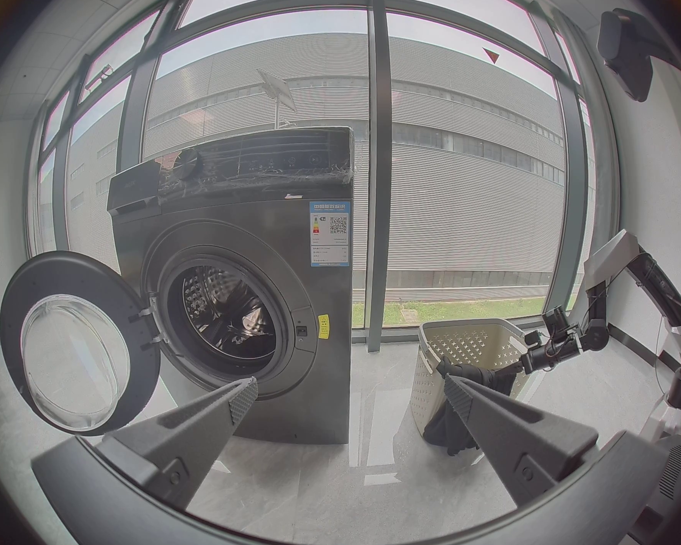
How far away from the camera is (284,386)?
436mm

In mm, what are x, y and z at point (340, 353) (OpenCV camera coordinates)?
(-1, 170, 402)

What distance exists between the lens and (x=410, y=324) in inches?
44.22

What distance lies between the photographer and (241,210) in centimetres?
31.6

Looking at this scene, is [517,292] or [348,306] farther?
[517,292]

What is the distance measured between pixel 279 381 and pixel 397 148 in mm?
1017

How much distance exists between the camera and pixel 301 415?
1.538 feet

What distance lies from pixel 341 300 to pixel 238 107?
114.8 centimetres

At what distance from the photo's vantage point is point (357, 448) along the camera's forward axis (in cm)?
51.1

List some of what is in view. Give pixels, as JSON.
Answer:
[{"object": "drum", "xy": [219, 319]}]

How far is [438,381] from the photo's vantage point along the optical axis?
1.421 ft

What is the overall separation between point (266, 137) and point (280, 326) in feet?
1.153

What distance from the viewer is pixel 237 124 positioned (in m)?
0.826

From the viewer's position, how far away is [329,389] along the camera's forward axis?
436 mm

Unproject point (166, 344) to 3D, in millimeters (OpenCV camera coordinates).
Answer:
(-472, 189, 414)

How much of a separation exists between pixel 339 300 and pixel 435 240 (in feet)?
2.659

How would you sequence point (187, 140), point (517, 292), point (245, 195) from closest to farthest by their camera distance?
1. point (245, 195)
2. point (187, 140)
3. point (517, 292)

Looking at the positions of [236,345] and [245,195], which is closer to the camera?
[245,195]
